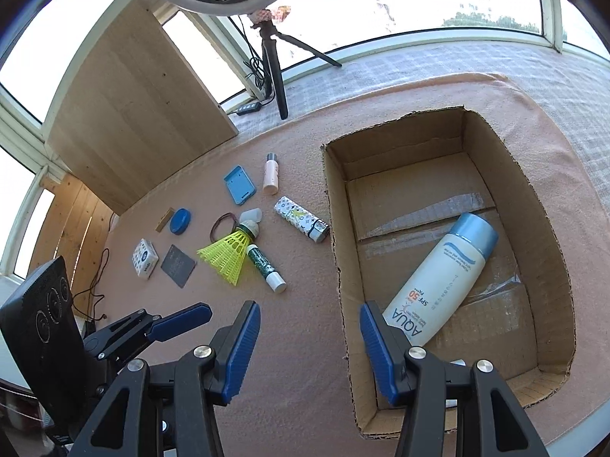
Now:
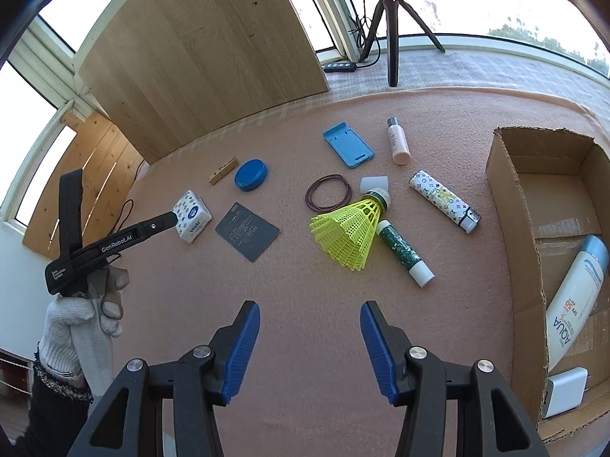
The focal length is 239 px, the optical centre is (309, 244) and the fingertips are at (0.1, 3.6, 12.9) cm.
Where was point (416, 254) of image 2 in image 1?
[271, 267]
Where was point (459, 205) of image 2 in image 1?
[308, 220]
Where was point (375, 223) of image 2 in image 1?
[242, 248]
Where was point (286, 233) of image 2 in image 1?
[199, 264]
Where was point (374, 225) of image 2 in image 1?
[240, 249]
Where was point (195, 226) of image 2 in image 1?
[147, 267]
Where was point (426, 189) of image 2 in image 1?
[284, 212]
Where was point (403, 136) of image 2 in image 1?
[274, 169]
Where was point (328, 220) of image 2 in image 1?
[201, 253]
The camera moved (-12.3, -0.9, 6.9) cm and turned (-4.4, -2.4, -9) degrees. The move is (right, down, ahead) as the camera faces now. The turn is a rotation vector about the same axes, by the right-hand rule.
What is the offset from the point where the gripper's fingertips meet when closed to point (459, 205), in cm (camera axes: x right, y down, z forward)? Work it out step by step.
In image 1: (308, 220)
Lens distortion: too large to triangulate
Depth by eye ≈ 18.6 cm
Right of the camera ≈ 13.8 cm
Down from the camera ≈ -3.6 cm
Offset = (right, down, depth) - fingertips = (13.8, -3.6, 18.6) - (0.1, 3.6, 12.9) = (13.7, -7.2, 5.7) cm
Between the fingers? no
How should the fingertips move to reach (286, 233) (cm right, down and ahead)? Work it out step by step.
In image 1: (199, 264)
Lens distortion: too large to triangulate
Depth by eye ≈ 26.0 cm
Right of the camera = (x - centre x) * depth / focal length = (286 - 309) * 26.0 / 239 = -2.5 cm
Down from the camera = (y - centre y) * depth / focal length = (233 - 244) * 26.0 / 239 = -1.2 cm
Offset = (right, down, depth) - fingertips = (-2.5, -1.2, 26.0) - (0.1, 3.6, 12.9) = (-2.6, -4.8, 13.1) cm
Between the fingers? no
